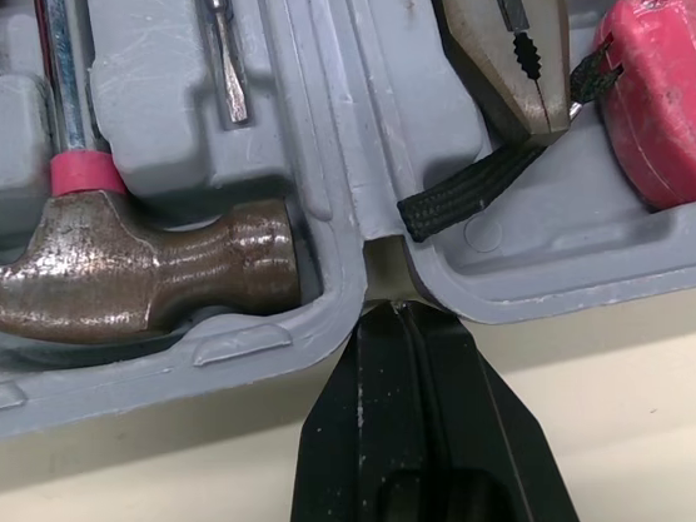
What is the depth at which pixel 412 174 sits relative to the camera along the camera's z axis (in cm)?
8.8

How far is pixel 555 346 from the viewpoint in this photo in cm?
10.1

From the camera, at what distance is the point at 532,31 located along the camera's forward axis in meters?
0.10

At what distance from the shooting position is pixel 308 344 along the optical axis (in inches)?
3.10

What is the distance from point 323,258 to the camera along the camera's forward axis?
0.08 m

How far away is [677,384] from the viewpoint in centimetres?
10.0

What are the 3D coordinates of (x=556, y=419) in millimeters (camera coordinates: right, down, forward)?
(43, 33, 98)

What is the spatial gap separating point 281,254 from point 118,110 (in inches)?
1.60

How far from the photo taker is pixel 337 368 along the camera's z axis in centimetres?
7.8

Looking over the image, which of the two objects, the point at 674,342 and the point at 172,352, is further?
the point at 674,342

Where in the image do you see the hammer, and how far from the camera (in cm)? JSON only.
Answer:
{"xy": [124, 268], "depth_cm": 8.4}

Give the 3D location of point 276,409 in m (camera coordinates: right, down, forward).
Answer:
(-0.014, 0.030, 0.097)

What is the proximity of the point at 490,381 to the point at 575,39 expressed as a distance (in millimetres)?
83

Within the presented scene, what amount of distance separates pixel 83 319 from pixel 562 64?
0.10m

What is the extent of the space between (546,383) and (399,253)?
0.04m

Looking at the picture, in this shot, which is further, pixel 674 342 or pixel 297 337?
pixel 674 342

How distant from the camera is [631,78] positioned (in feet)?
0.31
